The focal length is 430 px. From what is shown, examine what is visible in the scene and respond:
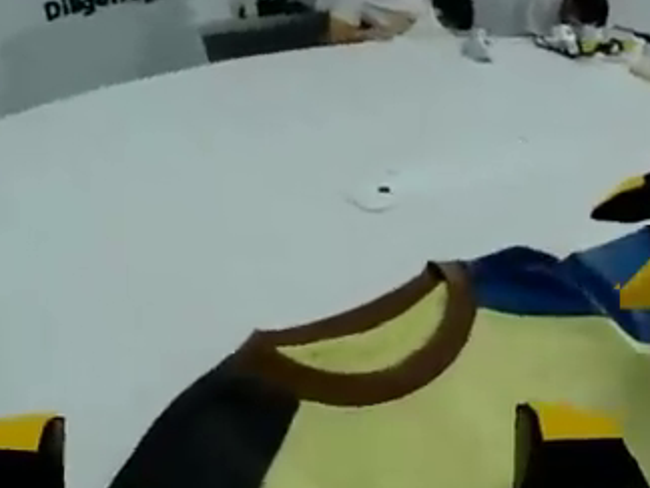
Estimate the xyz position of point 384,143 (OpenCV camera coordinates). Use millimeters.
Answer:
(64, -106, 442)

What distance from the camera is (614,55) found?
1167 mm

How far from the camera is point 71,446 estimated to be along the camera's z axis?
16.3 centimetres

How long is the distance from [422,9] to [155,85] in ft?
4.712

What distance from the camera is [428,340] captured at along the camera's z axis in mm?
222

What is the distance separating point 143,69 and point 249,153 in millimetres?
569

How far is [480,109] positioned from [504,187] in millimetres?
233

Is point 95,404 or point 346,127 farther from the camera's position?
point 346,127

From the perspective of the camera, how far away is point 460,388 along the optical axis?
0.197 metres

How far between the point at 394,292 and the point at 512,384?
0.301ft

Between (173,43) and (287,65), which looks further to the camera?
(173,43)

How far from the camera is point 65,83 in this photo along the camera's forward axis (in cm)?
71.2

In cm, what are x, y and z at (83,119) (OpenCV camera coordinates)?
(-35.7, -18.5, 54.1)

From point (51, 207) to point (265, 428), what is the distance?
305 mm

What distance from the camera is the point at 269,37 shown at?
188.4 cm

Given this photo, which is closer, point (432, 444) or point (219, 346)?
point (432, 444)

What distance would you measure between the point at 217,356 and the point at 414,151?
11.81 inches

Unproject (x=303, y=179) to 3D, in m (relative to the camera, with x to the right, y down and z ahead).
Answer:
(-0.018, -0.057, 0.374)

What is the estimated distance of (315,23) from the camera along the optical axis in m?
1.791

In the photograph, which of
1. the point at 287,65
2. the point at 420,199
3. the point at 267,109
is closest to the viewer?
the point at 420,199

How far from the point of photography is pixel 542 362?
20.6cm

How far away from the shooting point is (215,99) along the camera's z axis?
577mm

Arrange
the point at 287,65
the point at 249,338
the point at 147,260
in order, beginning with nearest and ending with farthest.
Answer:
1. the point at 249,338
2. the point at 147,260
3. the point at 287,65
